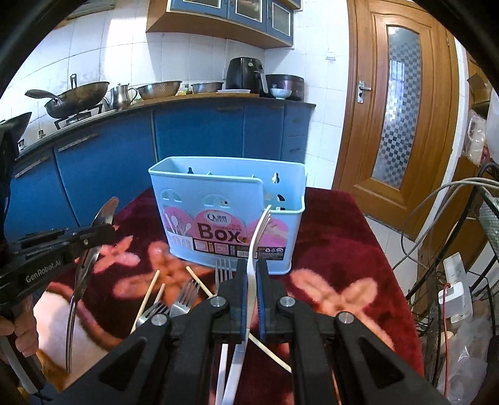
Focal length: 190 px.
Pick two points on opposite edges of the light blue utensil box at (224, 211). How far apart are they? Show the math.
Actual size ≈ 13.7 cm
Edge pixels: (220, 258), (229, 157)
Apparent size = √((229 - 220)² + (258 - 157)²) = 101 px
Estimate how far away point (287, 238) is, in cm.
22.8
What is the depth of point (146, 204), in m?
0.406
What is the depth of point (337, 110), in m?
1.199
